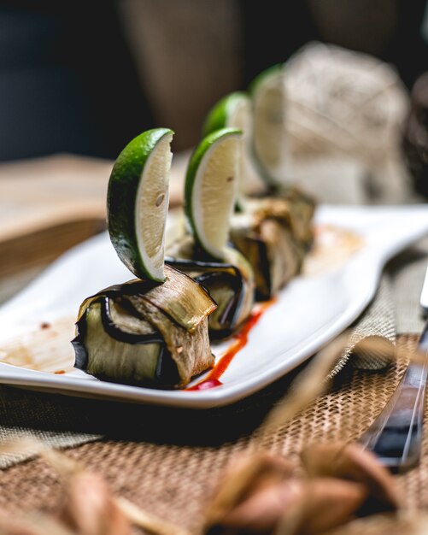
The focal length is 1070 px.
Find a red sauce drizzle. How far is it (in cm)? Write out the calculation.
Position in the image: (232, 349)
Endpoints: (202, 389), (273, 298)
Size in the image = √((273 - 202)² + (389 - 298)²) = 115 px
Real size ≈ 4.3 cm
Distance = focal length × real size / size in the image = 1070 × 4.3 / 115 = 40.0 cm
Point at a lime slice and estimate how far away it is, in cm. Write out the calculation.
Position in the image: (141, 203)
Endpoints: (136, 275), (148, 130)
Size in the image = √((148 - 136)² + (275 - 130)²) = 145 px
Real size ≈ 5.0 cm
Distance = focal length × real size / size in the image = 1070 × 5.0 / 145 = 36.9 cm
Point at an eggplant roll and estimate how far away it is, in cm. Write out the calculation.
Position in the image: (145, 332)
Endpoints: (73, 344), (207, 322)
Size in the image = √((207 - 73)² + (344 - 322)²) = 136 px
Real size ≈ 4.6 cm
Distance = focal length × real size / size in the image = 1070 × 4.6 / 136 = 36.2 cm
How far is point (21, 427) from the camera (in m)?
0.359
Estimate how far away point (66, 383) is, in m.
0.340
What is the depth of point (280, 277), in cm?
48.4
